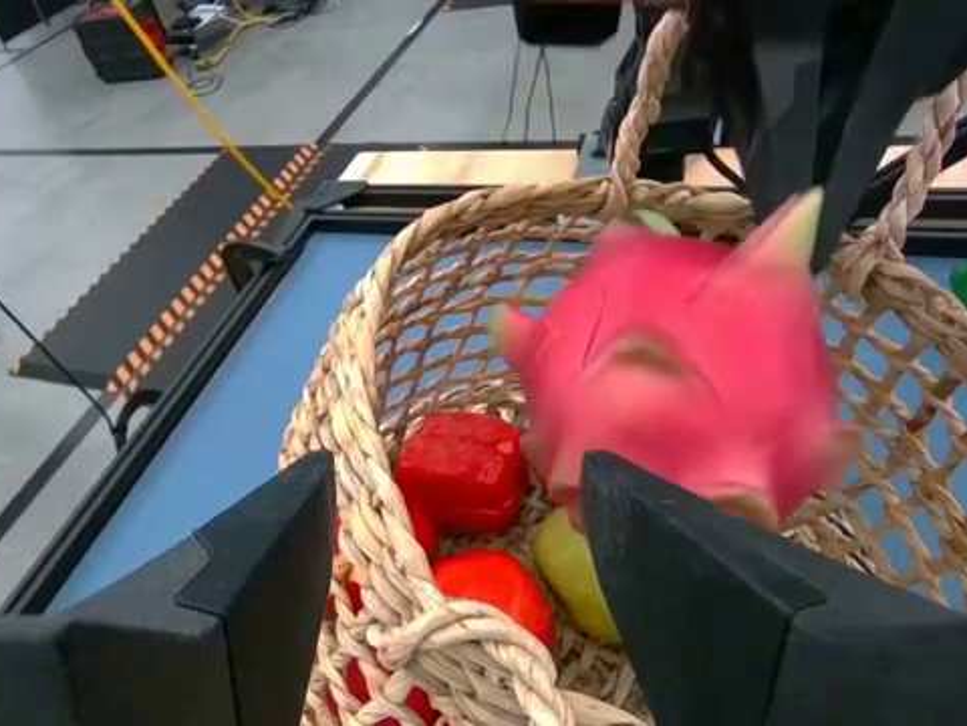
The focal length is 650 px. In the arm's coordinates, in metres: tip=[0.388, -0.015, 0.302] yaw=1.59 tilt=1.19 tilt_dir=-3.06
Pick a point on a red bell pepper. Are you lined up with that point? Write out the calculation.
Red bell pepper: pixel (460, 464)
Spot straight below the gripper: (493, 684)
Error right in the picture ≈ -0.010 m
Error up in the picture ≈ 0.182 m
Picture right, in the arm's axes = (cos(yaw), sin(yaw)) = (cos(1.59), sin(1.59)) = (-0.019, 1.000)
Picture up, in the arm's axes = (-sin(yaw), cos(yaw)) = (-1.000, -0.019)
Move = error right × picture right + error up × picture up = -0.010 × (-0.019, 1.000) + 0.182 × (-1.000, -0.019) = (-0.182, -0.013) m
New position = tip + move = (0.388, -0.015) + (-0.182, -0.013) = (0.206, -0.028) m
Distance to move = √((-0.182)² + (-0.013)²) = 0.182 m
Lined up (within 0.02 m)? 0.182 ≥ 0.02, so no
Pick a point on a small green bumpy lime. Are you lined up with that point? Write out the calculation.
Small green bumpy lime: pixel (563, 555)
Spot straight below the gripper: (493, 684)
Error right in the picture ≈ 0.038 m
Error up in the picture ≈ 0.115 m
Picture right, in the arm's axes = (cos(yaw), sin(yaw)) = (cos(1.59), sin(1.59)) = (-0.019, 1.000)
Picture up, in the arm's axes = (-sin(yaw), cos(yaw)) = (-1.000, -0.019)
Move = error right × picture right + error up × picture up = 0.038 × (-0.019, 1.000) + 0.115 × (-1.000, -0.019) = (-0.116, 0.036) m
New position = tip + move = (0.388, -0.015) + (-0.116, 0.036) = (0.272, 0.021) m
Distance to move = √((-0.116)² + 0.036²) = 0.121 m
Lined up (within 0.02 m)? 0.121 ≥ 0.02, so no
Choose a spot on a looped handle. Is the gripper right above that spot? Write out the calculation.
Looped handle: pixel (665, 39)
Spot straight below the gripper: (493, 684)
Error right in the picture ≈ 0.097 m
Error up in the picture ≈ 0.203 m
Picture right, in the arm's axes = (cos(yaw), sin(yaw)) = (cos(1.59), sin(1.59)) = (-0.019, 1.000)
Picture up, in the arm's axes = (-sin(yaw), cos(yaw)) = (-1.000, -0.019)
Move = error right × picture right + error up × picture up = 0.097 × (-0.019, 1.000) + 0.203 × (-1.000, -0.019) = (-0.205, 0.093) m
New position = tip + move = (0.388, -0.015) + (-0.205, 0.093) = (0.183, 0.078) m
Distance to move = √((-0.205)² + 0.093²) = 0.225 m
Lined up (within 0.02 m)? 0.225 ≥ 0.02, so no
